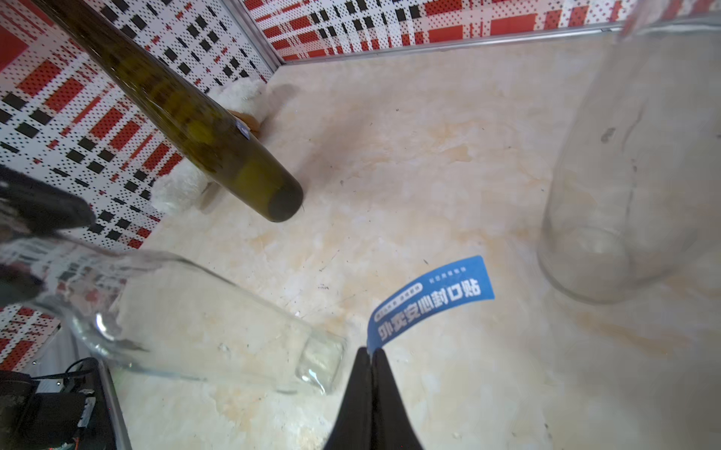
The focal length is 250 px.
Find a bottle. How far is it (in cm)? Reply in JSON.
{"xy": [214, 139], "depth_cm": 29.2}
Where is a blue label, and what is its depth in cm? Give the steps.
Pixel: (454, 285)
Endpoints: (367, 328), (487, 273)
Apparent size = √((487 − 367)² + (328 − 273)²) = 132 px
Real size ≈ 5.2 cm
Depth = focal length × real size / apparent size = 250 × 5.2 / 132 = 9.8 cm
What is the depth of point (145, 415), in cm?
35.0
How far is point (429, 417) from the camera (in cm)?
21.7
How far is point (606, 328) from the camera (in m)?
0.196
